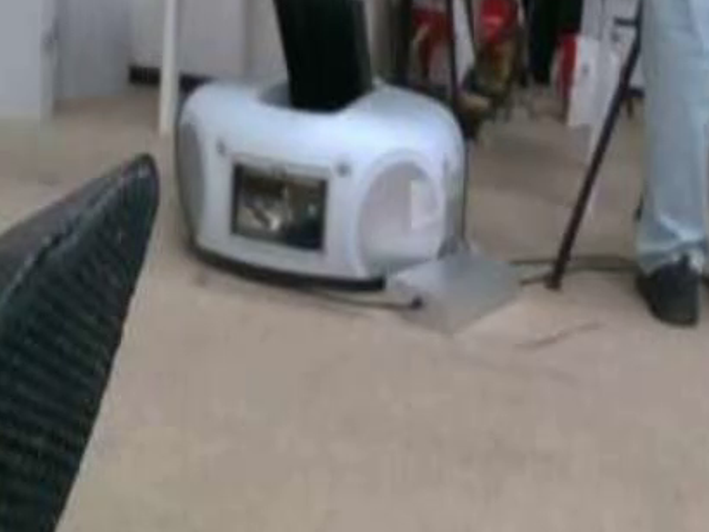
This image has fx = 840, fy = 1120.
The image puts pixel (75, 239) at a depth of 0.10 m.
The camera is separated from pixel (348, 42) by 1.28 m.
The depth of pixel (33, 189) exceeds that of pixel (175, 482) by 0.74 m.
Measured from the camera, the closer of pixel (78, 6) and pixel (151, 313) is pixel (151, 313).
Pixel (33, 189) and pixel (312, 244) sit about 0.57 m from each other.
